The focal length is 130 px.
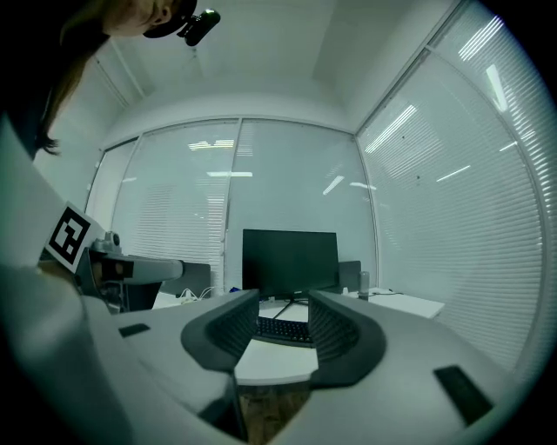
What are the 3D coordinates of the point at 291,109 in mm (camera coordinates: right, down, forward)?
(136, -1309, 1224)

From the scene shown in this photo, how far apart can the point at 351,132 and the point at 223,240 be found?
5.713ft

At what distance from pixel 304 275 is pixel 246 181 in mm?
795

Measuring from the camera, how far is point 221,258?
0.852 m

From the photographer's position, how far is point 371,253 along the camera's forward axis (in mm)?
1003

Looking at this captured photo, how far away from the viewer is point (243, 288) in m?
0.615

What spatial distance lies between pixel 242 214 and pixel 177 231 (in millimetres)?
528

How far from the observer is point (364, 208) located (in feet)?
3.547

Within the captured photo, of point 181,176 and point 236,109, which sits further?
point 236,109

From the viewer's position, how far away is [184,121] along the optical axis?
102.5 centimetres

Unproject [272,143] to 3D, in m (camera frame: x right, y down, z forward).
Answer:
(-0.066, -0.728, 1.096)

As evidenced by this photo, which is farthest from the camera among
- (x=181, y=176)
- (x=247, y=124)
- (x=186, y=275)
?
(x=247, y=124)

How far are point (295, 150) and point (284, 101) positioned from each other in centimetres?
82.2

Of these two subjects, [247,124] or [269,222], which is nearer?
[269,222]

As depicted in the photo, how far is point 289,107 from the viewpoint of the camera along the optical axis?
4.020 ft

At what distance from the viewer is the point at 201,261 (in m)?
0.838

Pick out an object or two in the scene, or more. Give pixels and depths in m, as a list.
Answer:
- keyboard [283,329]: 0.422 m

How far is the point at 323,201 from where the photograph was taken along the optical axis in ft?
3.402
